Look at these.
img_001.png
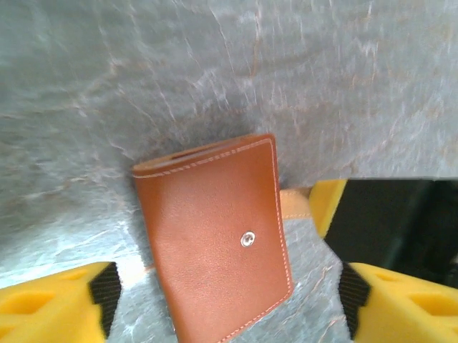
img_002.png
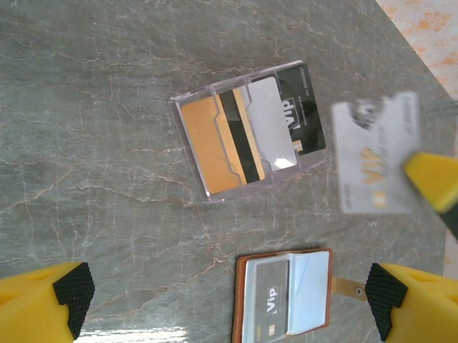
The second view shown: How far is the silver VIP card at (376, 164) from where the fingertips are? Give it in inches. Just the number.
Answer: 6.3
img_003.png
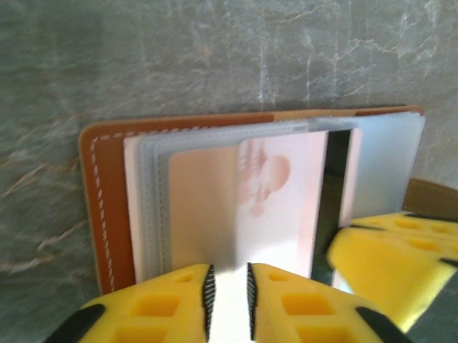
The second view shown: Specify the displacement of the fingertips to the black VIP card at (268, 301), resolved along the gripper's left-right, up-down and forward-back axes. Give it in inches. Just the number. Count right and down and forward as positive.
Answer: [1.7, 7.6, 5.8]
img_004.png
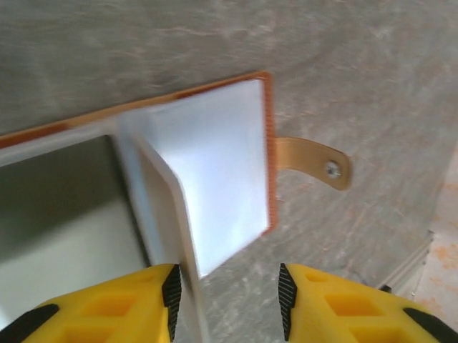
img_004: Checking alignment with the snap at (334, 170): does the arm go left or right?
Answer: right
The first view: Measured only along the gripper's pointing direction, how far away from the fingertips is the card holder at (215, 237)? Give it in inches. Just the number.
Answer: 1.6
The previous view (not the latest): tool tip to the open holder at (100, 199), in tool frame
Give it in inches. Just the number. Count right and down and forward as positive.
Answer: [-1.3, -1.3, -0.3]
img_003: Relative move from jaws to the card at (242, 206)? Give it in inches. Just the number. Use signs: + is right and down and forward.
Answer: [0.2, -0.9, 0.3]
